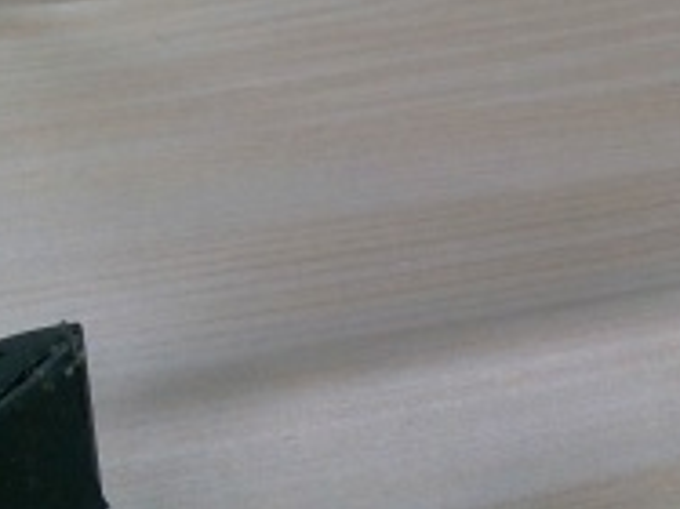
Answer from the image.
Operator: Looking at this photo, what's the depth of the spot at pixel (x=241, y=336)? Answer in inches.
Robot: 5.4 inches
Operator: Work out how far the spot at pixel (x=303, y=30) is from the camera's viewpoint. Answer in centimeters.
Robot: 17.8 centimeters
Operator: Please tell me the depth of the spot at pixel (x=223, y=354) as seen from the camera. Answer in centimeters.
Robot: 13.6 centimeters
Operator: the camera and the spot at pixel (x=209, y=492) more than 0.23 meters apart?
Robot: no
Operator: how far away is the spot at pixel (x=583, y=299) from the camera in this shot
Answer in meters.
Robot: 0.144 meters
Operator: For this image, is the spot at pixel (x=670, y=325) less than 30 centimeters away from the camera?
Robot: yes
